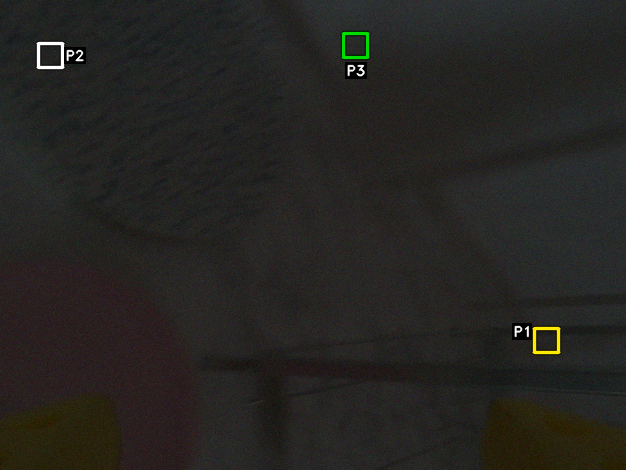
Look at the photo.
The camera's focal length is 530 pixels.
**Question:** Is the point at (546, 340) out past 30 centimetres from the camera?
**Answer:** yes

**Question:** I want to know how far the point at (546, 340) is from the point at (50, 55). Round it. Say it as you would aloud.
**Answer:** sixty-seven centimetres

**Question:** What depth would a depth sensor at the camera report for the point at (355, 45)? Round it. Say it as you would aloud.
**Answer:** fifty-three centimetres

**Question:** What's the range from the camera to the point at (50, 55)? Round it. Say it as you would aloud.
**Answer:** thirty-four centimetres

